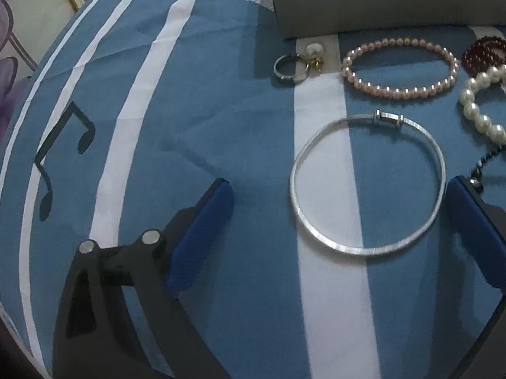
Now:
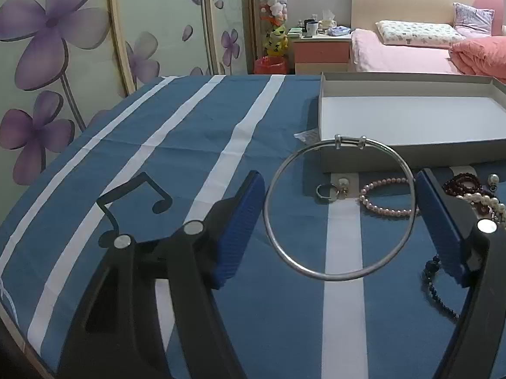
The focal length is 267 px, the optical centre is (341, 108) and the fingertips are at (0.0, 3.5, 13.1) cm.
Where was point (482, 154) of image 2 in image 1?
out of view
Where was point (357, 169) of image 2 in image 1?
[336, 29]
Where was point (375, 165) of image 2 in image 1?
[362, 21]
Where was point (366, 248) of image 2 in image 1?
[358, 152]
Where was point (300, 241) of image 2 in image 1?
[253, 153]
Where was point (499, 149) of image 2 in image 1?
out of view
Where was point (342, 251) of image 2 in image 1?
[318, 161]
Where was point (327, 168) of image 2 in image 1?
[289, 32]
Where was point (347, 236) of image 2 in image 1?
[326, 135]
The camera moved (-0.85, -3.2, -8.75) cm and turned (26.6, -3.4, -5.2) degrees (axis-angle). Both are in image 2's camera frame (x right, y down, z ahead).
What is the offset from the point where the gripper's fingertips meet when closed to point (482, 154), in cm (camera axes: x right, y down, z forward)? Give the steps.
In image 1: out of view, so can't triangulate
Depth by eye ~ 27.2 cm
Right of the camera ~ 16.2 cm
Down from the camera ~ 5.3 cm
From the fingertips = (right, down, depth) - fingertips = (16.2, 5.3, 27.2) - (0.0, 3.5, 13.1) = (16.2, 1.8, 14.1) cm
If I closed now, would that point be between the fingertips? no
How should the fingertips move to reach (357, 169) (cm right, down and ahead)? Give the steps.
In image 1: (336, 29)
Lens distortion: too large to triangulate
Depth by eye ~ 26.4 cm
Right of the camera ~ 1.6 cm
Down from the camera ~ 6.2 cm
From the fingertips = (right, down, depth) - fingertips = (1.6, 6.2, 26.4) - (0.0, 3.5, 13.1) = (1.6, 2.7, 13.3) cm
If I closed now, would that point be between the fingertips? no
